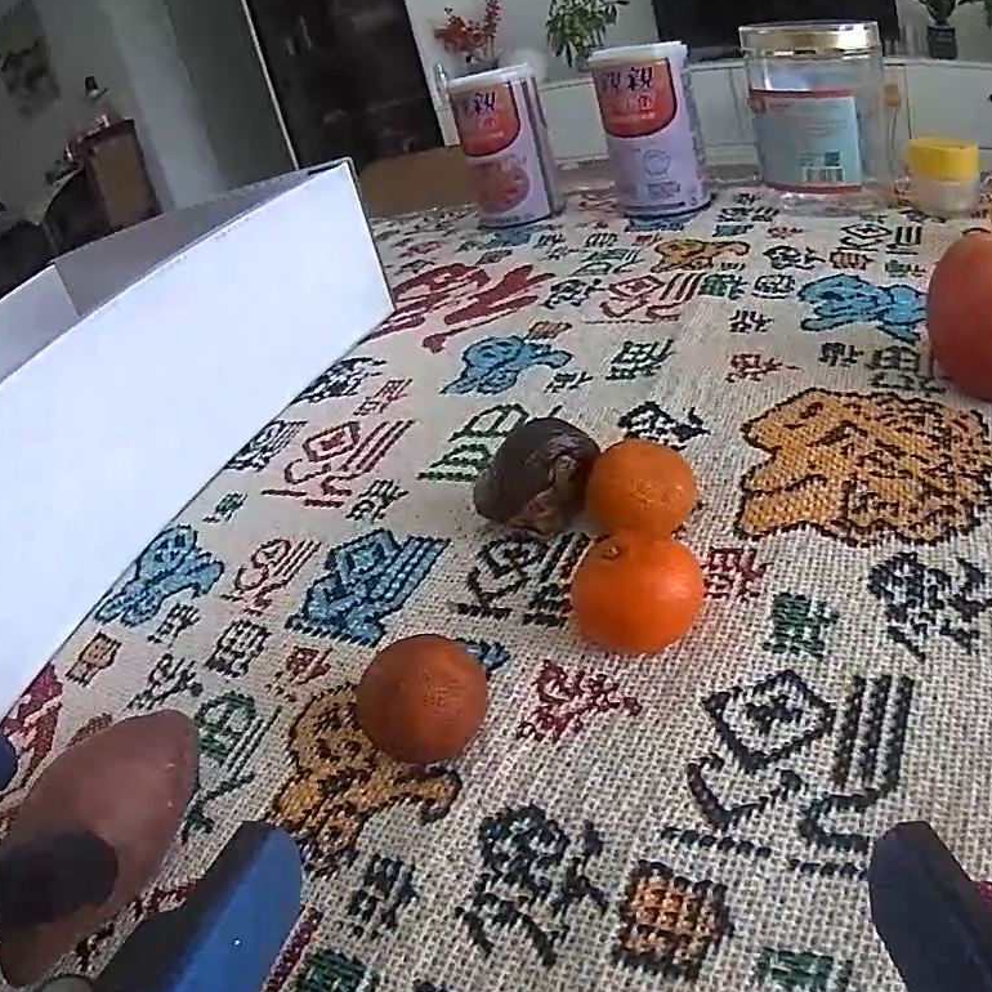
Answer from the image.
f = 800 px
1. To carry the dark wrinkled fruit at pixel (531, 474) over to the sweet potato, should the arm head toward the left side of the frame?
yes
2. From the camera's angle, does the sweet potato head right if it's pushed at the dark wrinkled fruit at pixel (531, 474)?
yes
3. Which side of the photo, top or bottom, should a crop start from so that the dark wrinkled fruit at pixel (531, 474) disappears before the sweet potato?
top
